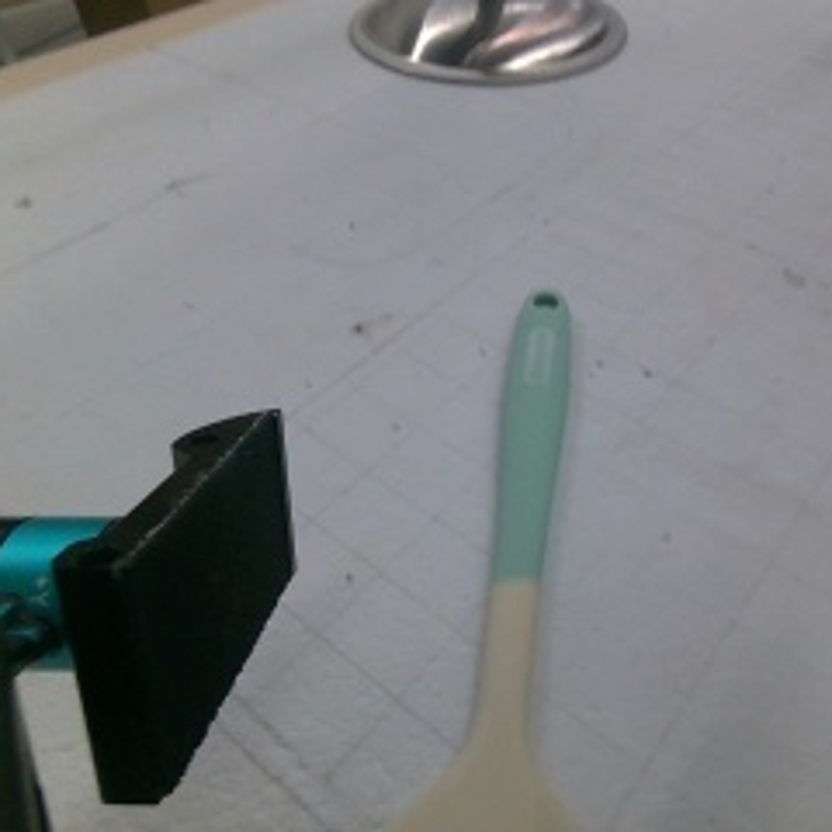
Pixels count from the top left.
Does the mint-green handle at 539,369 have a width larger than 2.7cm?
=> No.
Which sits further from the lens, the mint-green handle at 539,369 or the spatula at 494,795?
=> mint-green handle
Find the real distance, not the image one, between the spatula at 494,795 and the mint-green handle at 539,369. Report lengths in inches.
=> 4.4
